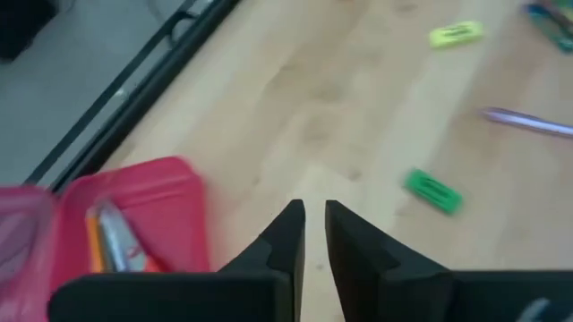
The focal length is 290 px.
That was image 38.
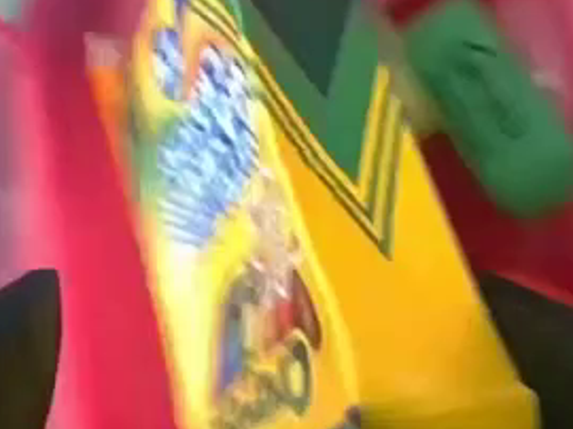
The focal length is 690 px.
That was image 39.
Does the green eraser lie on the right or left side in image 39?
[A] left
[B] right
B

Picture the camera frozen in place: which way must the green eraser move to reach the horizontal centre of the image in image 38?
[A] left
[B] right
A

